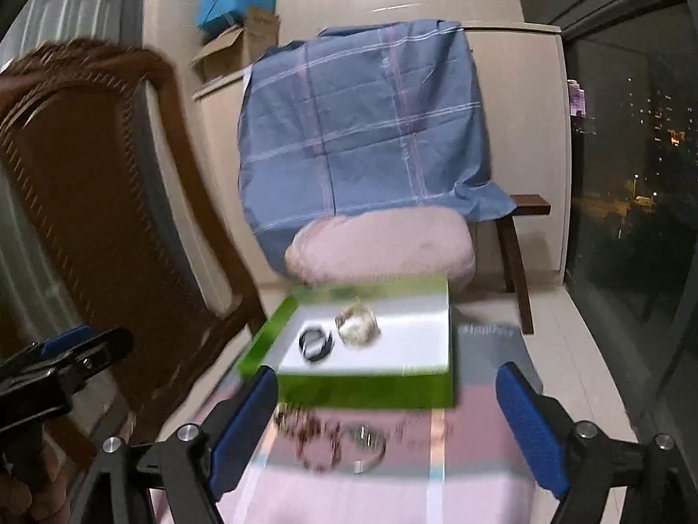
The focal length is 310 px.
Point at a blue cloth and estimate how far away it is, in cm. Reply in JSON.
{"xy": [356, 121], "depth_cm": 99.7}
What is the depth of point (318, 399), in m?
0.36
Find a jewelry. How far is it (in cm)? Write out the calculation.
Location: (356, 322)
Edges: (339, 336), (374, 315)
Size in pixels = √((374 − 339)² + (336 − 315)²) = 41 px
Actual size ≈ 6.6 cm
Distance = focal length × actual size ÷ size in pixels = 310 × 6.6 ÷ 41 = 49.9 cm
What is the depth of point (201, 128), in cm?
112.2
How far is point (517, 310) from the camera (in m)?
1.16
